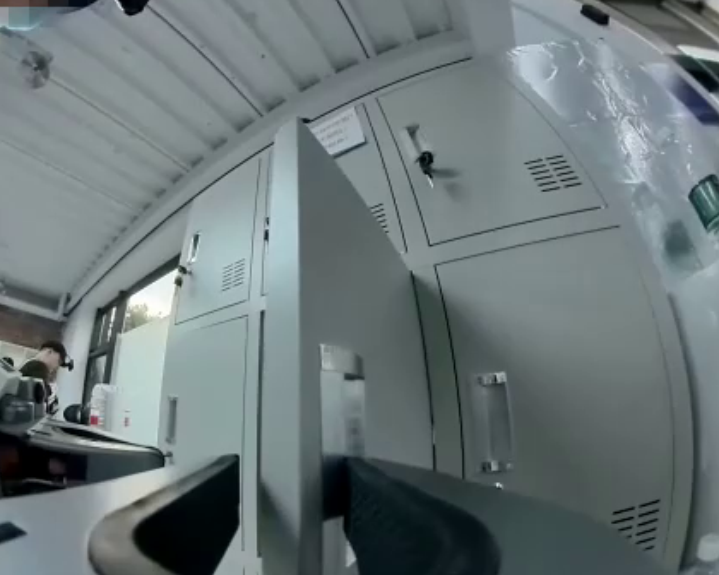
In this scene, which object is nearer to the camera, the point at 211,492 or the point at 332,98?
the point at 211,492

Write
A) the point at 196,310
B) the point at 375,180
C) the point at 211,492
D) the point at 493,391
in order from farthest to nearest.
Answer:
the point at 196,310 > the point at 375,180 > the point at 493,391 > the point at 211,492

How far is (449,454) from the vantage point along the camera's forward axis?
0.250 metres

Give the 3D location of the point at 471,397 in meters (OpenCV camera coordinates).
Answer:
(0.127, 0.116, 0.268)

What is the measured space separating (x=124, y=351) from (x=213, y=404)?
250.1 cm

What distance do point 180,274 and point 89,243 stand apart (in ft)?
8.455

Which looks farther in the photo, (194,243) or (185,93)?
(185,93)

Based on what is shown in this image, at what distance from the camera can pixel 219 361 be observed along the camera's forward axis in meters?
0.412

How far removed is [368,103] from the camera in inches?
21.22

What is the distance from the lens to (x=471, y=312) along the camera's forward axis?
0.307 metres

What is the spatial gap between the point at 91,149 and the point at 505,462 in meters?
2.402

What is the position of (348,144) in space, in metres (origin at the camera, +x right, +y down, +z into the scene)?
(-0.013, -0.287, 0.502)

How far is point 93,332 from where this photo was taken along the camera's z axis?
2218 millimetres

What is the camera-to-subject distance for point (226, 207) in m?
0.592

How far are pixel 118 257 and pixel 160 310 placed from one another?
2.690 ft

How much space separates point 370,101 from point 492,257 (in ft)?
1.481

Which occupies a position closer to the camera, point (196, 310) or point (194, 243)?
point (196, 310)

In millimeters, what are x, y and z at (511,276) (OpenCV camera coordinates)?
(182, -17, 306)

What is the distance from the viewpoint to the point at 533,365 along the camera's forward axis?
10.27 inches

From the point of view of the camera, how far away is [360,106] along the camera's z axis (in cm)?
54.6

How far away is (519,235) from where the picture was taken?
32.2 cm

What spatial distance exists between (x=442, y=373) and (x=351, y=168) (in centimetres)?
38.3

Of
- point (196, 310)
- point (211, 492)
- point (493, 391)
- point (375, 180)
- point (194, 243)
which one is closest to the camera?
point (211, 492)
